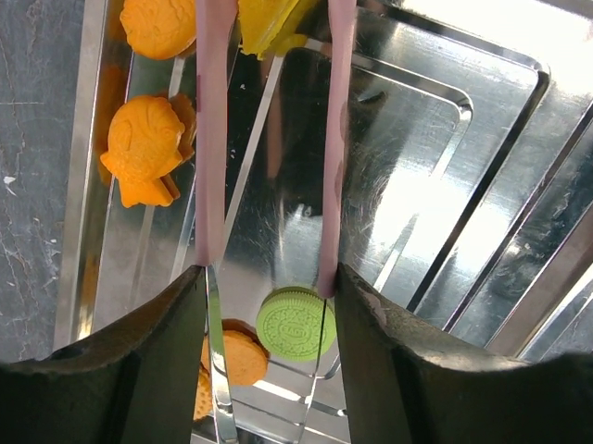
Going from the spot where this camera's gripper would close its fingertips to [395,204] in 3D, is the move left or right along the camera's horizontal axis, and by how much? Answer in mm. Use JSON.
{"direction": "right", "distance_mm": 57}

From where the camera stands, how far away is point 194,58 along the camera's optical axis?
0.181 meters

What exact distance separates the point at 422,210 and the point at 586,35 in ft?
0.299

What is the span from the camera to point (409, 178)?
0.623ft

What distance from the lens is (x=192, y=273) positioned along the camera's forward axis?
131 mm

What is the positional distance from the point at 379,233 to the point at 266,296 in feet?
0.239

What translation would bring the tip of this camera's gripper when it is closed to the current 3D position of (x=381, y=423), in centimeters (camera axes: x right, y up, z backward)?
(2.9, -2.6, 5.9)

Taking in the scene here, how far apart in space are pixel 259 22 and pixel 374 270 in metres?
0.129

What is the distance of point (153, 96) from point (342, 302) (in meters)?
0.125

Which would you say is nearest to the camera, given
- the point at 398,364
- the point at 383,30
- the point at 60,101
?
the point at 398,364

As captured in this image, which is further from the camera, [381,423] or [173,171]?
[173,171]

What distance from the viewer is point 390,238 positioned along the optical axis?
20.3cm

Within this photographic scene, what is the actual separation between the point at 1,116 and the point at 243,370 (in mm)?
197

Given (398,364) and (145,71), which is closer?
(398,364)

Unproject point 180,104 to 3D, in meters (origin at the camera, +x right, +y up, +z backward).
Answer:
(-0.056, 0.057, -0.190)

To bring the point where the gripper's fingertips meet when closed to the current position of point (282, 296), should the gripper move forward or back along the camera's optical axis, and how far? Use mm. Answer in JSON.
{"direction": "forward", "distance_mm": 69}

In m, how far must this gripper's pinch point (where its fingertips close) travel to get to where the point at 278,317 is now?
0.078

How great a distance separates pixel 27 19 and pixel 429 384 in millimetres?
228

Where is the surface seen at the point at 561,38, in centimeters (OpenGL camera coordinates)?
(10.3, 7.2, -16.0)

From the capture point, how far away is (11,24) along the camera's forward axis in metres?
0.186

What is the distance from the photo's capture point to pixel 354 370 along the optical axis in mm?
118

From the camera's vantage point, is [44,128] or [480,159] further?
[44,128]

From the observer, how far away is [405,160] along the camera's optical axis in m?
0.187

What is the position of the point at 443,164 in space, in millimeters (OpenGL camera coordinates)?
(66, 26, -185)

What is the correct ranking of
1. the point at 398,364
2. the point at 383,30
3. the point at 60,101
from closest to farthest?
the point at 398,364 → the point at 383,30 → the point at 60,101

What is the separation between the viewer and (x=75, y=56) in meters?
0.188

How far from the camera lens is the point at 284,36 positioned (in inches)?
6.72
